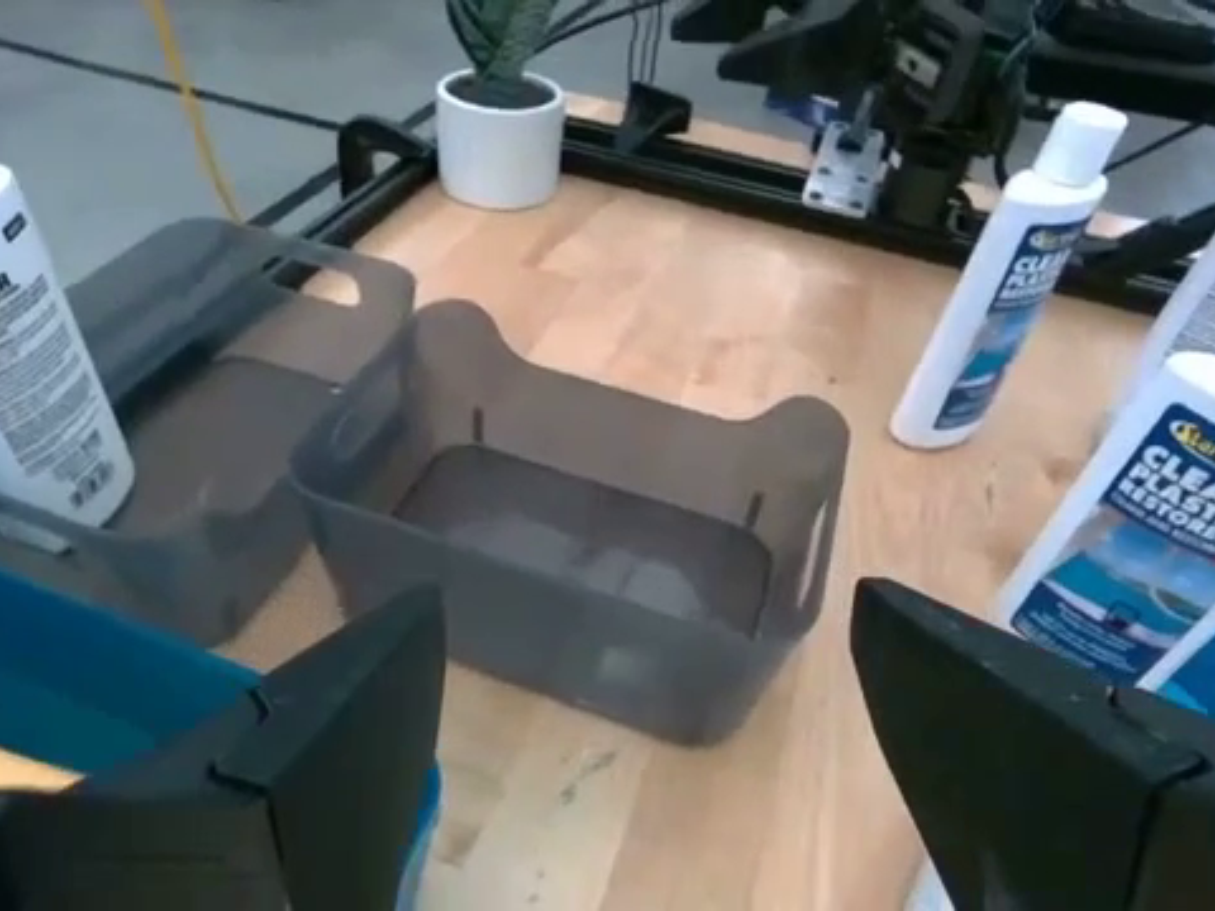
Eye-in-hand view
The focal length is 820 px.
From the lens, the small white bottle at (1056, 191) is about 0.359 meters away.
